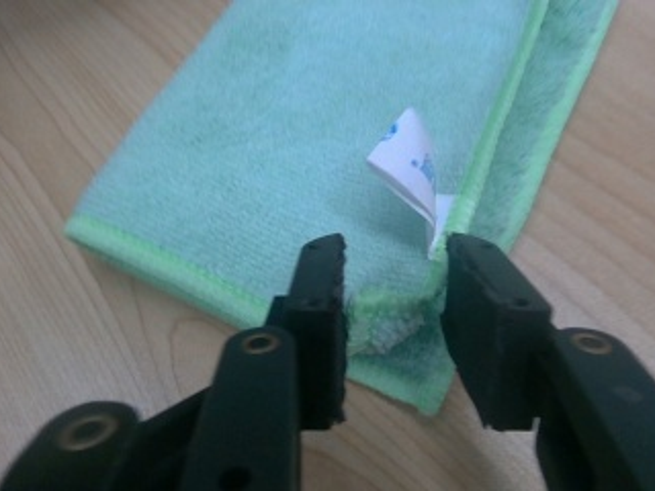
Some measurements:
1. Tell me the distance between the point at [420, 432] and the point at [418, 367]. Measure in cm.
Approximately 2.4 cm.
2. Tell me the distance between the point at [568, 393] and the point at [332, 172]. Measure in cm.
Approximately 10.5 cm.
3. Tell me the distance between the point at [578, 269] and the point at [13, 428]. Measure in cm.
Approximately 16.9 cm.
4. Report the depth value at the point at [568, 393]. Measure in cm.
Around 5.9 cm.
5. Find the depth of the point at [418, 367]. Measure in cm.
Its depth is about 10.2 cm.
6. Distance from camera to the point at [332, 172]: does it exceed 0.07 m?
yes
